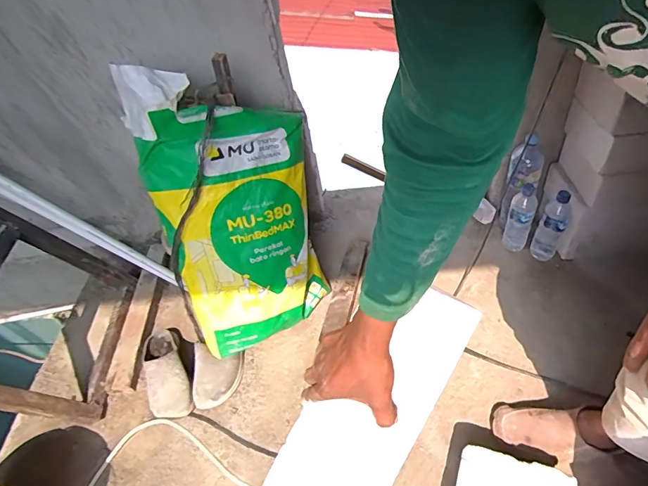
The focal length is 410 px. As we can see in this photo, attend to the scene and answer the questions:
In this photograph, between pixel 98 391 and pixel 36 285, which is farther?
pixel 36 285

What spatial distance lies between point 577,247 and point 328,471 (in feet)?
2.89

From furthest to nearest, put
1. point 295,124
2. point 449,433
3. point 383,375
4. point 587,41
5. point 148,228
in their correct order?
point 148,228, point 295,124, point 449,433, point 383,375, point 587,41

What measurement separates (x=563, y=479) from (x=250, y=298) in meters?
0.74

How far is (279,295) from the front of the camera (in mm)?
1033

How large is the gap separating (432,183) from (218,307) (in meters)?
0.73

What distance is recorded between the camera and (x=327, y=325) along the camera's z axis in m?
1.07

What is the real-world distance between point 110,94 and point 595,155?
3.944 ft

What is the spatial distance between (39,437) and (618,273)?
150.5 cm

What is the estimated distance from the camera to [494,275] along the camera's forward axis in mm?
1121

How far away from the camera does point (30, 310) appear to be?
169.2cm

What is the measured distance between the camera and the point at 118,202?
1368mm

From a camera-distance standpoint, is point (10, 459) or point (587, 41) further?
point (10, 459)

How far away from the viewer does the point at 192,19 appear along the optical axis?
0.86 metres

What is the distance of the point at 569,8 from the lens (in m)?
0.20

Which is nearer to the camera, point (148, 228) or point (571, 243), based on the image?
point (571, 243)

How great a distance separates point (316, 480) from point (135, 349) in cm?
71.7

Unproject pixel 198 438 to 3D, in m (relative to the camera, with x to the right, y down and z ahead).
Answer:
(-0.276, 0.441, 0.973)

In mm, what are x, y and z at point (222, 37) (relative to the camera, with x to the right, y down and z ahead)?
(-205, -428, 894)

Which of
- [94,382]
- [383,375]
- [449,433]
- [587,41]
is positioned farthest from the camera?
[94,382]

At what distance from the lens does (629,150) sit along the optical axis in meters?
0.83

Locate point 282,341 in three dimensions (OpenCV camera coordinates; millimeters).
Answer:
(-103, 260, 1109)

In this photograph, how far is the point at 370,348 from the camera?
47.6 centimetres
